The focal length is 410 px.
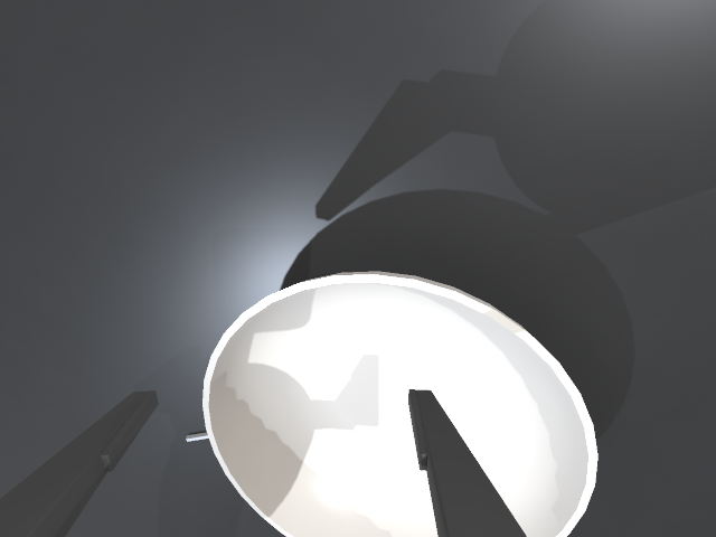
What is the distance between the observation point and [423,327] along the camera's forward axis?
181 mm

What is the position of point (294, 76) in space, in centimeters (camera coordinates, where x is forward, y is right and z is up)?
(15.7, -2.4, 7.4)

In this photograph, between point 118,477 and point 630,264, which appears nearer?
point 630,264

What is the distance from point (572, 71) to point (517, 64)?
0.71 inches

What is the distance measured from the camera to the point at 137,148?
0.184 meters

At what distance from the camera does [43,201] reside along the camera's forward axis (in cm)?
20.8

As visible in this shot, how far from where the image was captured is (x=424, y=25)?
0.141 meters

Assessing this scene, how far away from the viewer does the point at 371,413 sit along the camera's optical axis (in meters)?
0.207

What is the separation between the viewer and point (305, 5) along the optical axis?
147 millimetres

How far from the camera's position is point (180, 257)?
0.662 ft

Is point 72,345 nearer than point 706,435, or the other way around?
point 706,435

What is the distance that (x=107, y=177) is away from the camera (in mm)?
193

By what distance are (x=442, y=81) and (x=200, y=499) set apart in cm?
29.0

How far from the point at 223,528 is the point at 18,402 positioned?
0.165m

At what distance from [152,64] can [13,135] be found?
0.291 ft

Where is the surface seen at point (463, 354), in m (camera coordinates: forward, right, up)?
(0.181, 0.047, -0.038)
